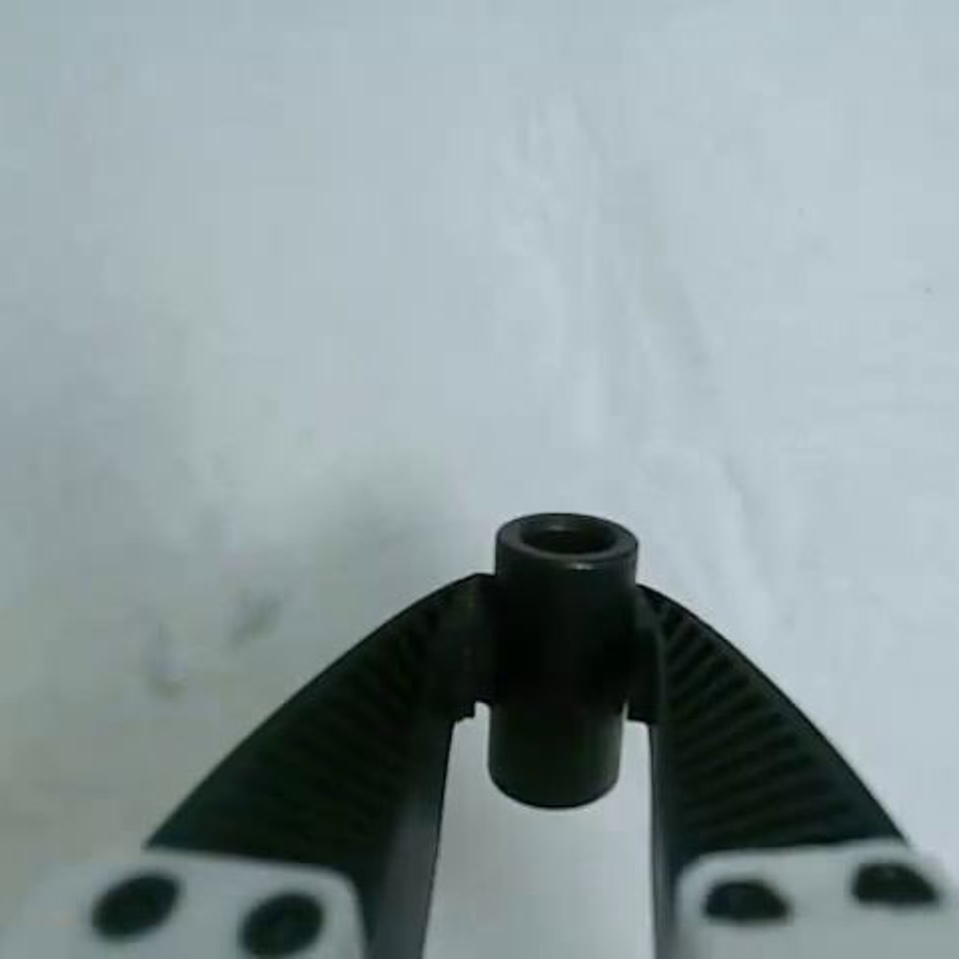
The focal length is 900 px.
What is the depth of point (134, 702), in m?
0.182
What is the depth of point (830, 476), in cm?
18.0
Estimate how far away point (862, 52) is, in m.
0.195
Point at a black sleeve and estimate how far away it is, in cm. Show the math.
Pixel: (566, 648)
Edges: (562, 808), (571, 515)
Size in the image = sqrt((571 - 562)^2 + (808 - 515)^2) = 293 px
Physical size: about 4.3 cm
Depth = focal length * physical size / size in the image = 900 * 4.3 / 293 = 13.2 cm
